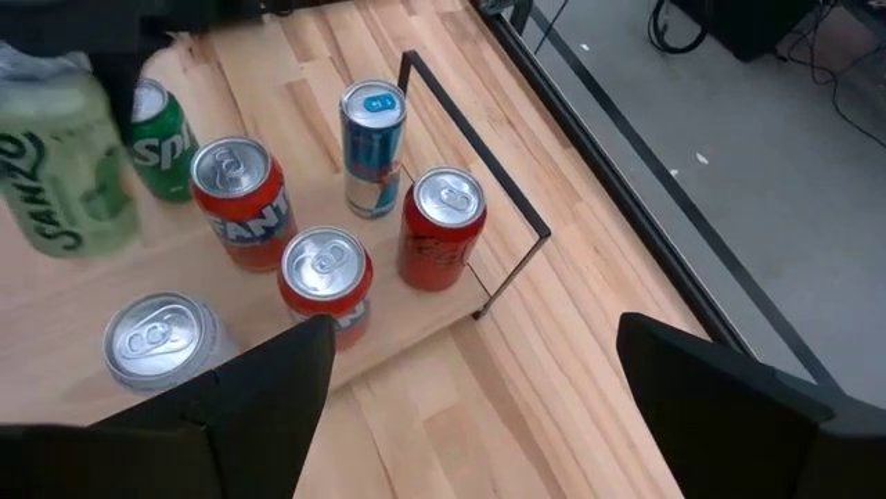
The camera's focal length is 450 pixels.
Question: From the viewpoint of someone facing the lens, which side is the orange-red Fanta can near (244, 201) on when compared to the dark red can near (442, 228), right or left?
Answer: Right.

Question: Suppose the camera were aimed squarely at the orange-red Fanta can near (244, 201). Which way, left or right, should it pan to center the dark red can near (442, 228)?
Answer: Right.

Question: Suppose the frame gets spun around a half turn. Would the slim blue-and-silver can near (370, 146) then be to the right or left of the dark green can near (158, 139)?
Answer: Left.

Question: Which way, left or right, should the view swing so the shot moves off the dark green can near (158, 139) and onto the slim blue-and-silver can near (370, 146)?
Answer: Right.

Question: To close up the packing gap between the gripper and the silver-topped can near (158, 345), which direction should the silver-topped can near (158, 345) be pushed, as seen from the camera, right or left?
Answer: Right.

